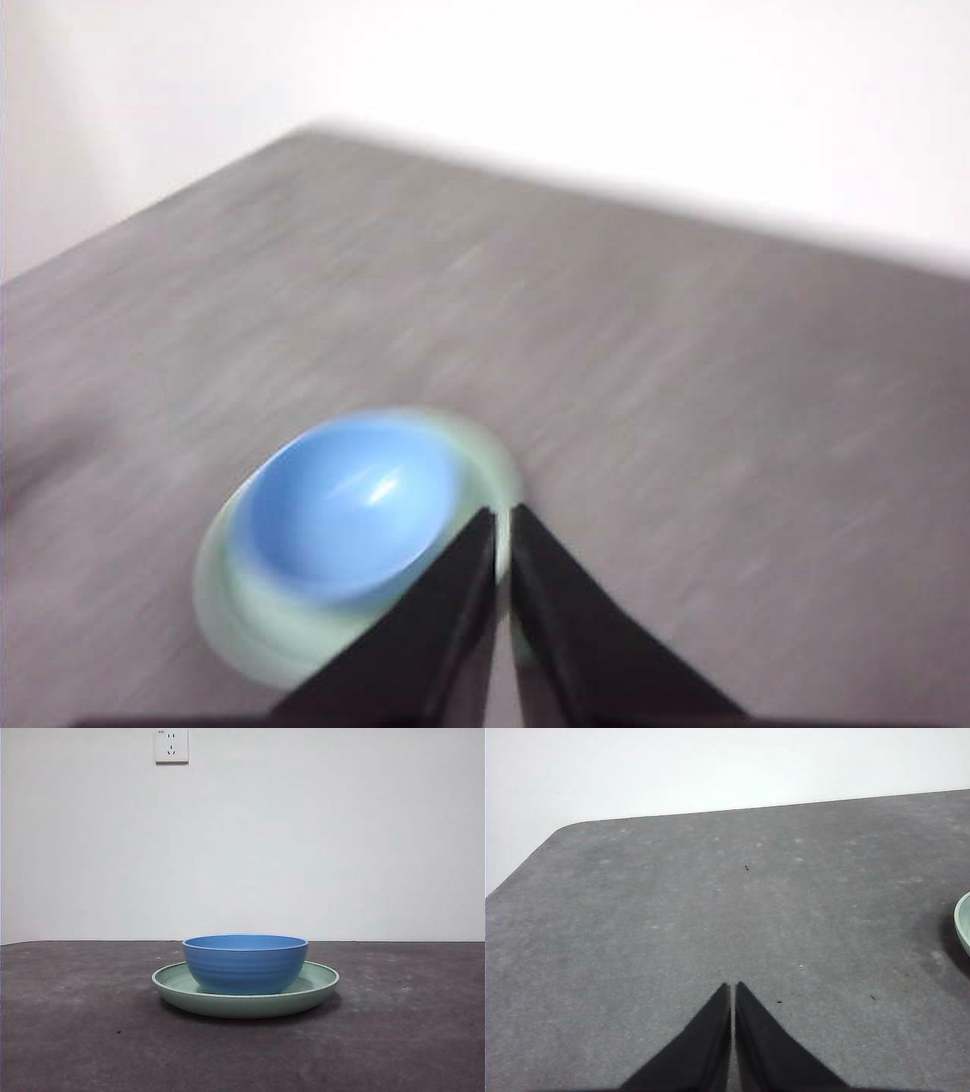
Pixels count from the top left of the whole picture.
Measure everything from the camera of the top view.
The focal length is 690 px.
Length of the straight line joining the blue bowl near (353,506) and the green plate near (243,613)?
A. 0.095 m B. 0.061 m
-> A. 0.095 m
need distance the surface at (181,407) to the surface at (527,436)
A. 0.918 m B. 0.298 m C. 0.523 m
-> B. 0.298 m
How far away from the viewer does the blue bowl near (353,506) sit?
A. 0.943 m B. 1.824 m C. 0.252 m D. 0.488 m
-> D. 0.488 m
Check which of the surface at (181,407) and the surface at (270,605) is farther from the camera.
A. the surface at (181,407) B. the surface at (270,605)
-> A. the surface at (181,407)
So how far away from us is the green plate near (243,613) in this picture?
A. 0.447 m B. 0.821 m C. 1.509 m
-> A. 0.447 m
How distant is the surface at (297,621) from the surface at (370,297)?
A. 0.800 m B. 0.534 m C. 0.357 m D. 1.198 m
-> C. 0.357 m
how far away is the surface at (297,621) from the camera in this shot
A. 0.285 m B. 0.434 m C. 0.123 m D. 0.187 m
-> B. 0.434 m
